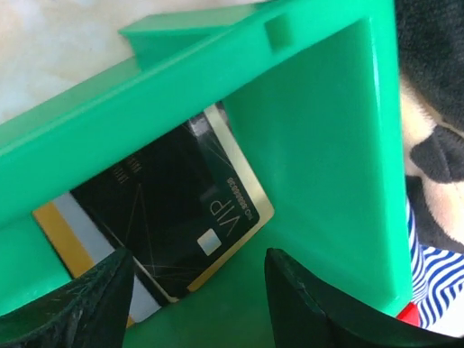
* **fingertip-to-green bin at pixel (331, 173) lateral offset:** 4.4 cm to the right.
* **lens-to-green bin at pixel (331, 173) distance:** 13.0 cm.
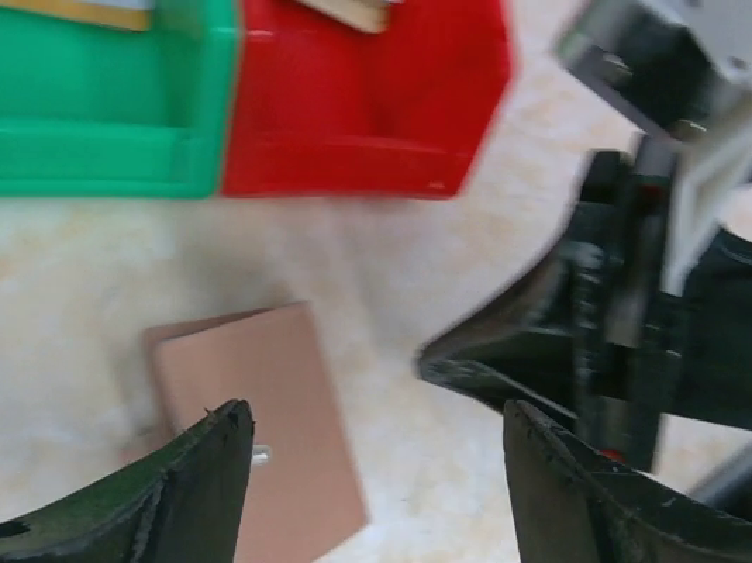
* **fingertip-to-red bin at pixel (364, 109) lateral offset:** 0.7 cm to the left.
* **lens-to-red bin at pixel (364, 109) distance:** 31.1 cm.
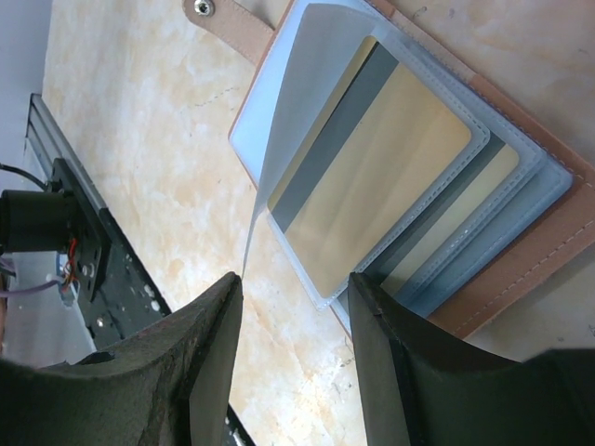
* **fingertip-to-brown cover at pixel (590, 209) lateral offset:** 8.0 cm to the right.
* **lens-to-brown cover at pixel (590, 209) distance:** 10.7 cm.
